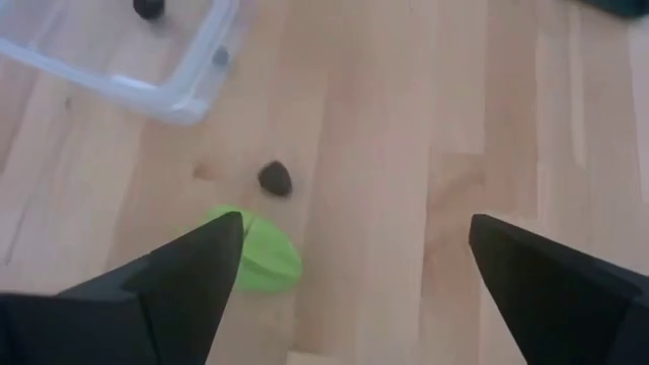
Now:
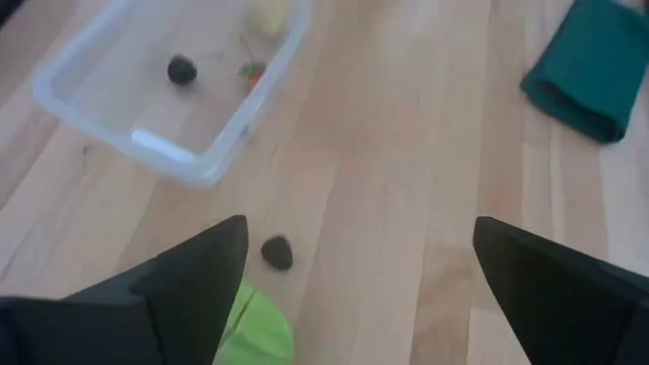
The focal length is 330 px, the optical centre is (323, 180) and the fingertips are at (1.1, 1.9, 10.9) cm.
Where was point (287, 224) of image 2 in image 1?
[282, 150]
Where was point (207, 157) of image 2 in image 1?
[171, 90]
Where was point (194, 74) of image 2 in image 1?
[161, 7]
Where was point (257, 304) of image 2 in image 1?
[258, 229]
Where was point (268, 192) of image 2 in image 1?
[257, 119]
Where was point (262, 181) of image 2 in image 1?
[249, 110]
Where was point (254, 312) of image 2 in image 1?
[256, 237]
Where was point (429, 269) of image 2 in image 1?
[436, 180]
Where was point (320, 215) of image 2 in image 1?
[315, 137]
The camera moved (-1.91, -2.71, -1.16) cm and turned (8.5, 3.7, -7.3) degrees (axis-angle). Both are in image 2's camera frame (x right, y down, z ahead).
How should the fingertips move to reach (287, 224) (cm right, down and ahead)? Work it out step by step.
In image 1: (282, 150)
Lens distortion: small
Corrected for the turn = (282, 150) rotated by (-8.5, -3.7, 7.3) degrees = (261, 193)
Shift in y = 193 - 224 = -31 px
Pixels from centre = 193 - 180 = 13 px
Depth = (focal length × move down - pixels from centre × move ahead) / shift = (330 × (-2.71) - 13 × (-1.16)) / (-31) = (-894.3 - (-15.08)) / (-31) = -879.22 / (-31) = 28.4 cm
Right of the camera = (x - centre x) × depth / focal length = (287 - 323) × 28.4 / 330 = -3.1 cm
Down from the camera = (y - centre y) × depth / focal length = (224 - 180) × 28.4 / 330 = 3.8 cm
From the fingertips = (right, down, depth) - fingertips = (-3.1, 3.8, 28.4) - (1.1, 1.9, 10.9) = (-4.2, 1.9, 17.5) cm
Between the fingers? no
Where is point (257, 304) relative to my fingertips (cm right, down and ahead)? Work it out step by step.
In image 1: (258, 229)
Lens distortion: small
Corrected for the turn = (258, 229) rotated by (-8.5, -3.7, 7.3) degrees = (224, 271)
Shift in x = 224 - 257 = -33 px
Pixels from centre = 224 - 323 = -99 px
Depth = (focal length × move right - pixels from centre × move ahead) / shift = (330 × (-1.91) - (-99) × (-1.16)) / (-33) = (-630.3 - 114.84) / (-33) = -745.14 / (-33) = 22.6 cm
Right of the camera = (x - centre x) × depth / focal length = (257 - 323) × 22.6 / 330 = -4.5 cm
Down from the camera = (y - centre y) × depth / focal length = (304 - 180) × 22.6 / 330 = 8.5 cm
From the fingertips = (right, down, depth) - fingertips = (-4.5, 8.5, 22.6) - (1.1, 1.9, 10.9) = (-5.6, 6.6, 11.7) cm
Between the fingers? no
